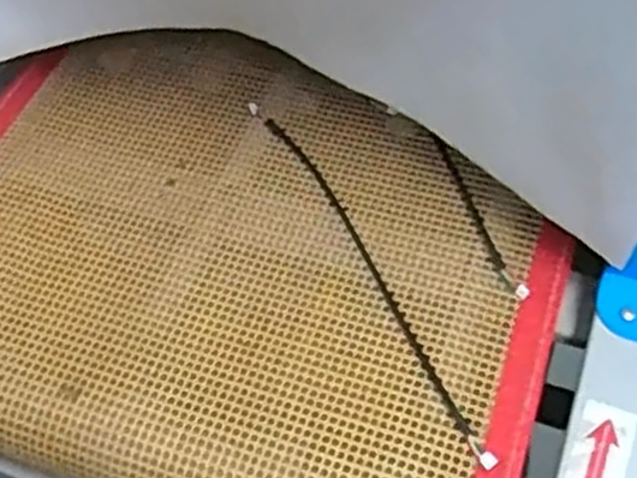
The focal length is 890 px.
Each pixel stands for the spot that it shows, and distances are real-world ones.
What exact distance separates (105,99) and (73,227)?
0.320 ft

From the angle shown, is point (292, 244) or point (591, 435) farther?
point (292, 244)

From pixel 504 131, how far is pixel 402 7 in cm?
8.5

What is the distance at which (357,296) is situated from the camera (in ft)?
1.667

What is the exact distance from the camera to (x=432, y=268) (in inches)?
20.14

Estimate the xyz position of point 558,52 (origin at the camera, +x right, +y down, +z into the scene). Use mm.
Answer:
(109, -85, 402)

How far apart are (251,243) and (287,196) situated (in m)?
0.038

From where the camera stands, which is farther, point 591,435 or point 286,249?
point 286,249

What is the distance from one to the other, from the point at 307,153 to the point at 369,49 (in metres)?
0.100

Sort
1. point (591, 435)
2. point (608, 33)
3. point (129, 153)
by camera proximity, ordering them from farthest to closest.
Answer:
point (129, 153), point (591, 435), point (608, 33)

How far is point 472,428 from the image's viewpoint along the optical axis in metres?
0.450

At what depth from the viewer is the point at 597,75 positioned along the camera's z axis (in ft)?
1.297

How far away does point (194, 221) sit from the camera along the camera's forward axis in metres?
0.547

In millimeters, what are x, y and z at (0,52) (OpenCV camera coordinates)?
(-202, -119, 572)

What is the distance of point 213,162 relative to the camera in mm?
565

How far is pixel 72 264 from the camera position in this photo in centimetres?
54.6

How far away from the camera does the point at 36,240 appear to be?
55.1cm

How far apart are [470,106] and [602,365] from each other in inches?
5.95

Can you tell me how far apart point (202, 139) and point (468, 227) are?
0.179m

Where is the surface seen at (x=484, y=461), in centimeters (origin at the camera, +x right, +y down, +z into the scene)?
(8.0, 10.7, 43.3)

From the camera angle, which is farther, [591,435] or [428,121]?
[428,121]

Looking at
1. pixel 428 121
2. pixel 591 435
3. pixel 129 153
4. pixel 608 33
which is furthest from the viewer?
pixel 129 153

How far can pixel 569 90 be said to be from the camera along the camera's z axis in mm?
415
